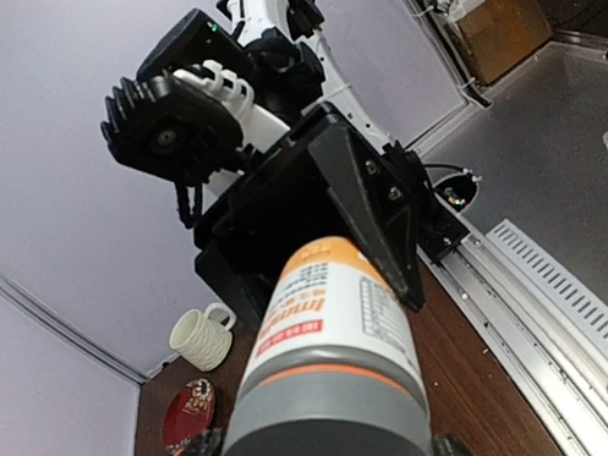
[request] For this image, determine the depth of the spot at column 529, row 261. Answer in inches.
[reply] approximately 17.9 inches
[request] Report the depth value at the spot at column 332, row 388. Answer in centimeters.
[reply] approximately 7.8 centimeters
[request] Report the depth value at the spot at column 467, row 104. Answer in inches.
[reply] approximately 29.9 inches
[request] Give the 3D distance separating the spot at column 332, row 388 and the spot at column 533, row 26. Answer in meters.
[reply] approximately 0.911 meters
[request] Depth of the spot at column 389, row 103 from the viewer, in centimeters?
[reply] approximately 76.3 centimeters
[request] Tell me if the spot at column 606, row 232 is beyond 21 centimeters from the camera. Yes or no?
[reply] yes
